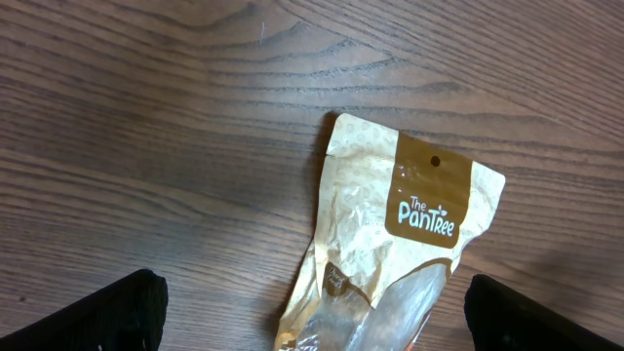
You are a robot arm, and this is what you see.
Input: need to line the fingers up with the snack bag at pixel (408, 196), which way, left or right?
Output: right
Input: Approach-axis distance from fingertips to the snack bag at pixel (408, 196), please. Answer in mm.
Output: 106
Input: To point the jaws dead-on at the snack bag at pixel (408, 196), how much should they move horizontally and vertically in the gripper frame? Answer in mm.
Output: 62 to the right, 29 down
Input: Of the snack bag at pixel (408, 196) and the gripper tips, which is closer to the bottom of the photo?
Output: the gripper tips
